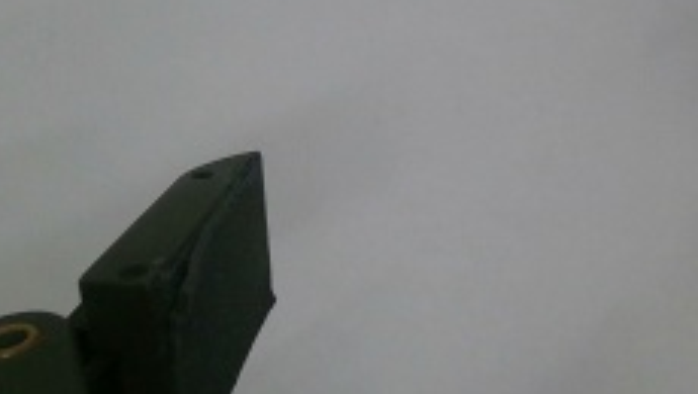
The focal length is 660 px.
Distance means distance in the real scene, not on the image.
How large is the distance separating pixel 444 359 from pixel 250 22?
4.90 inches

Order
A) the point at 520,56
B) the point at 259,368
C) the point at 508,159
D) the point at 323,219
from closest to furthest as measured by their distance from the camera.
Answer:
the point at 259,368 < the point at 323,219 < the point at 508,159 < the point at 520,56

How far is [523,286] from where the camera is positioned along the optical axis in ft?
0.687

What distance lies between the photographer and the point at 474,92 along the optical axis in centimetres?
23.8

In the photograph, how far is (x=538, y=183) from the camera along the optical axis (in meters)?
0.229

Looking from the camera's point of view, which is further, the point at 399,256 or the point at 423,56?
the point at 423,56

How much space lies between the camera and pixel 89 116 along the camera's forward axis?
191mm

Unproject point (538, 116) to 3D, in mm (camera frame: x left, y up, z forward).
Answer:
(-72, 30, 243)

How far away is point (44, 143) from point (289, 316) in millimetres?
80

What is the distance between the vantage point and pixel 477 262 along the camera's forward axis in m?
0.208

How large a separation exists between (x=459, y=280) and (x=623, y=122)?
10.8 centimetres

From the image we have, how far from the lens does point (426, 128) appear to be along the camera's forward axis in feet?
0.735

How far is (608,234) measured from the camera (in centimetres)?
22.9

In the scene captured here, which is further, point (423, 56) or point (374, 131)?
point (423, 56)

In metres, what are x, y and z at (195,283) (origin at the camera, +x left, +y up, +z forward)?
(0.017, -0.010, 0.076)

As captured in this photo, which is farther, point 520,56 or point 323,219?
point 520,56

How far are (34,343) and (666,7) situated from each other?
0.311 m

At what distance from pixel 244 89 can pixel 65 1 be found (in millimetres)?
57

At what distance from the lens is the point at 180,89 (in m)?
0.203

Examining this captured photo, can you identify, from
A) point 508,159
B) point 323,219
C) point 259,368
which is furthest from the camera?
point 508,159

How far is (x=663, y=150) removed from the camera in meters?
0.257

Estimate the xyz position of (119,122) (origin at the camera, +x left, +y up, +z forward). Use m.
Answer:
(0.064, 0.021, 0.193)

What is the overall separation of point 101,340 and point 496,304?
151 mm
